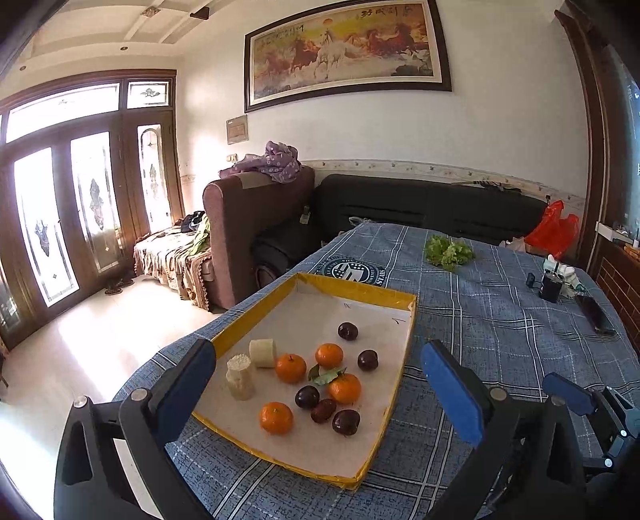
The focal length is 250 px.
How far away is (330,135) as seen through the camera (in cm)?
180.2

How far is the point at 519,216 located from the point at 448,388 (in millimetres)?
1702

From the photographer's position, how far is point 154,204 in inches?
100.09

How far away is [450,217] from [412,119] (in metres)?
0.78

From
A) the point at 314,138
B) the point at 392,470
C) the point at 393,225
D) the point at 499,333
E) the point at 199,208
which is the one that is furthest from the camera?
the point at 199,208

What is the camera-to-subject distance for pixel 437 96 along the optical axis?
1289mm

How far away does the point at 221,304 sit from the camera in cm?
164.3

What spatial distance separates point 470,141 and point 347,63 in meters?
1.13

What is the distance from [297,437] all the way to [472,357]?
0.27m

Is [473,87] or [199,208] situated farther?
[199,208]

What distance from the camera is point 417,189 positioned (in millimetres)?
1488

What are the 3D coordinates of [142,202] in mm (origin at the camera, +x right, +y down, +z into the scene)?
(-2143, -819, 2355)

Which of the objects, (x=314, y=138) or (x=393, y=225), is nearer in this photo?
(x=393, y=225)

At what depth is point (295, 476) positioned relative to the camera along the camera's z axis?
0.552 ft

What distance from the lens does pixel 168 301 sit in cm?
181.2

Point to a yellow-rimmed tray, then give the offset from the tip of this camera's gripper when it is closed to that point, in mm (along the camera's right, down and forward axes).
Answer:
[357,287], offset (68, -4, 295)

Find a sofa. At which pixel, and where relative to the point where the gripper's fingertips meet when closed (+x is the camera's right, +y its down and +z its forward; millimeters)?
[256,224], offset (-388, -315, 1360)

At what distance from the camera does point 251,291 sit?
1615 mm

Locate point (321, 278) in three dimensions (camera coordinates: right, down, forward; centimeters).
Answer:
(0.4, 1.6, 45.1)
